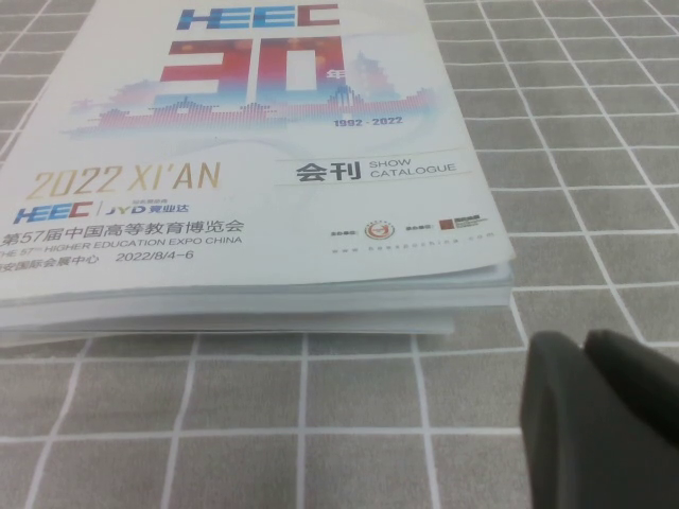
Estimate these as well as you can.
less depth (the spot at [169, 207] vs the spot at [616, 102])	spot at [169, 207]
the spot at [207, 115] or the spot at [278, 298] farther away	spot at [207, 115]
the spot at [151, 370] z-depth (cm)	27.4
